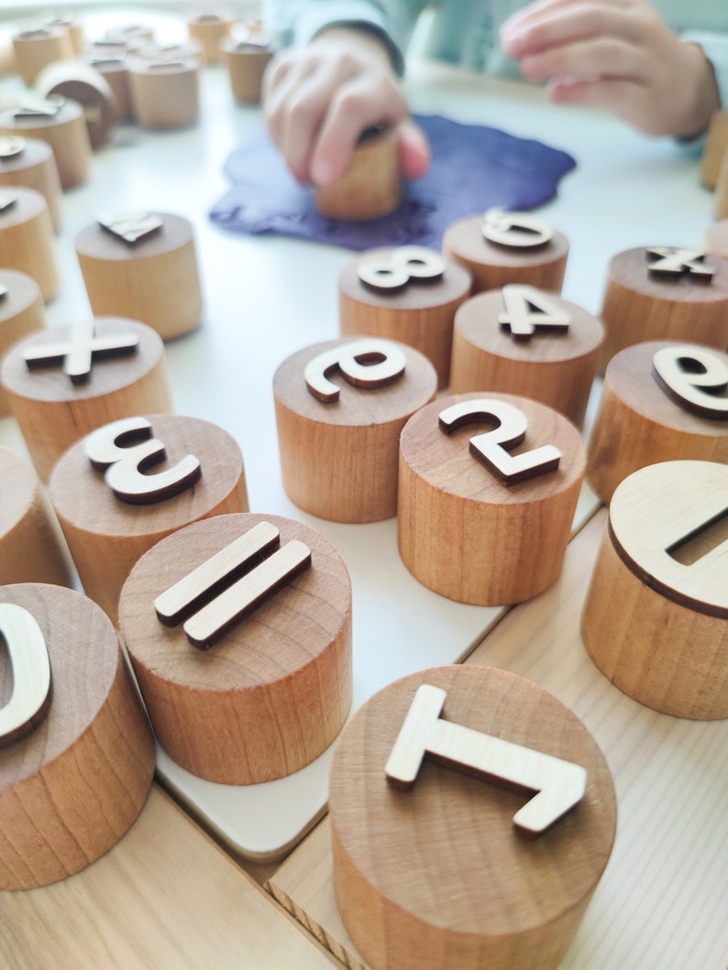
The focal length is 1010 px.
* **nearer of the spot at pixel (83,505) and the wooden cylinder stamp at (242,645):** The wooden cylinder stamp at (242,645).
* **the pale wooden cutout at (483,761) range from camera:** 12.7 cm.
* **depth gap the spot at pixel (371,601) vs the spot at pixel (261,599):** 3.5 cm.
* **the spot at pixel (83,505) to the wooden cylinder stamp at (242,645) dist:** 4.2 cm.
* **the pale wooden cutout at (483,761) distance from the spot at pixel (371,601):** 5.5 cm.
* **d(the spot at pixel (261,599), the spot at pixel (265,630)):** 0.5 cm.
